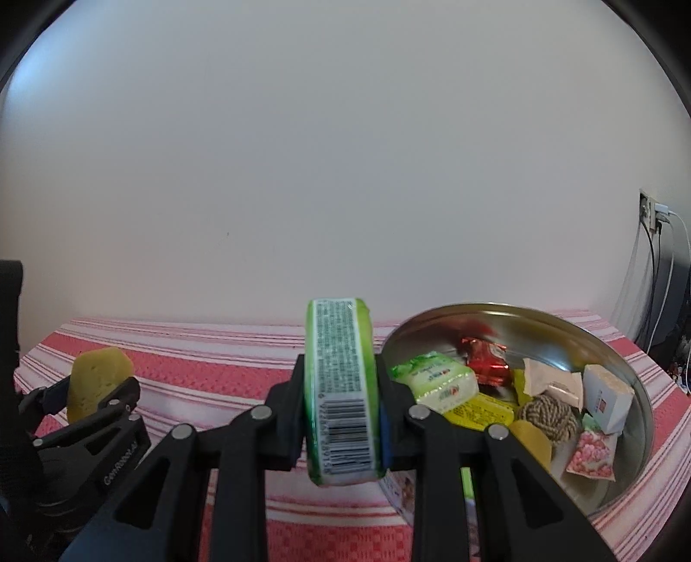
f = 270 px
- depth reading for pixel (458, 269): 362mm
- viewer distance to the green-and-white packet at (340, 397): 90mm
- round metal tin position in the image: (510, 315)
- pixel of the red wrapper: (485, 361)
- straight-line distance pixel (268, 352) to the twine ball at (549, 418): 309mm
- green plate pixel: not in this picture
